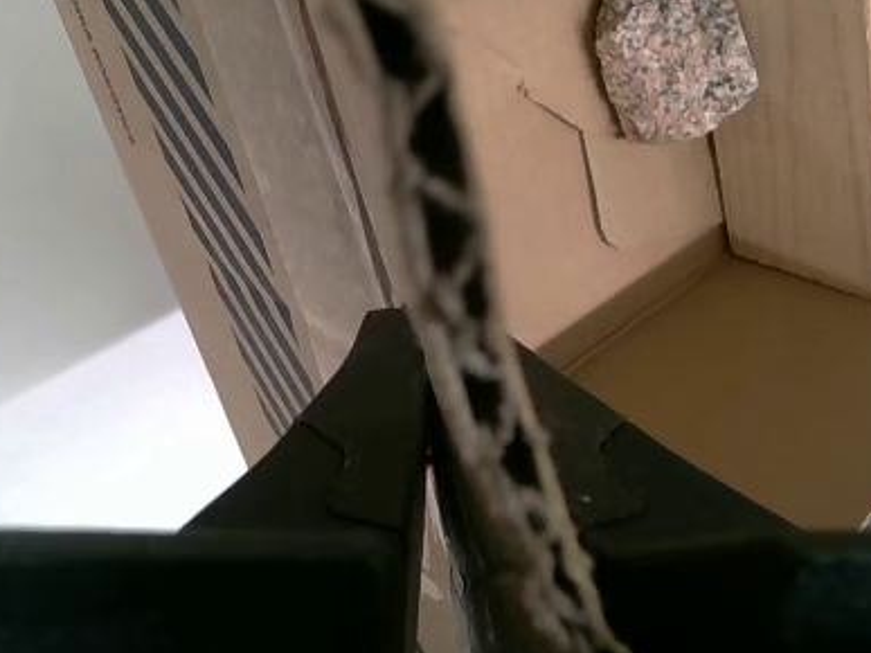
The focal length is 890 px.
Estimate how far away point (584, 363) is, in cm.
28.6
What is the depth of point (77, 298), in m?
0.20
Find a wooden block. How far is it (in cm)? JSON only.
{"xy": [838, 188], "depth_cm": 26.3}
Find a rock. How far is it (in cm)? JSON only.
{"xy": [678, 70], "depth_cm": 25.2}
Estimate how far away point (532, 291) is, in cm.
26.8
